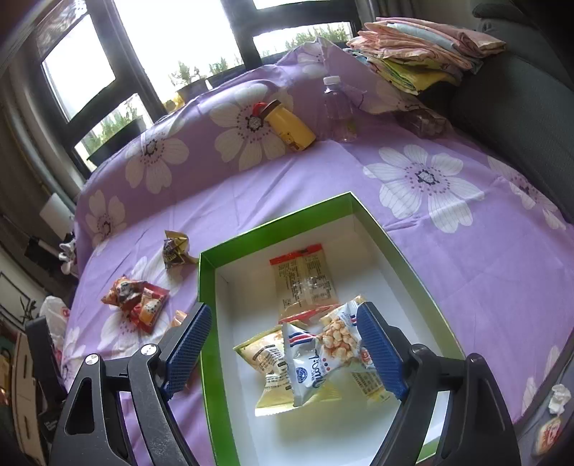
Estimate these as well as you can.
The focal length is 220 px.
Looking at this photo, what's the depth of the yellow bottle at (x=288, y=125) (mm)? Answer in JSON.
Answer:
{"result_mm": 464}
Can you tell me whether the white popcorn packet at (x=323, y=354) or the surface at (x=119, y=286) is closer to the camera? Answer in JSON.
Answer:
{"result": "white popcorn packet at (x=323, y=354)"}
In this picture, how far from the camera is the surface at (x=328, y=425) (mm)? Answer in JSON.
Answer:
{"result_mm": 156}
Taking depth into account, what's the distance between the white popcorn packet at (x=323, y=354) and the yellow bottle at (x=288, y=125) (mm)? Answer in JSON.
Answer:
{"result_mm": 479}
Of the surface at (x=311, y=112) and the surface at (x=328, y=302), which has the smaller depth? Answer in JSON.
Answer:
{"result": "surface at (x=328, y=302)"}
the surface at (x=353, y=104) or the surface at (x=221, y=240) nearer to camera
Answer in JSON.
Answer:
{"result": "surface at (x=221, y=240)"}
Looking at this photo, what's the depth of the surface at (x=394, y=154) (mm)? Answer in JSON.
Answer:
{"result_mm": 400}
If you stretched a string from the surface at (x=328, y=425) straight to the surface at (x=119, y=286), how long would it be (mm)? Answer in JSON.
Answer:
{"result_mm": 394}
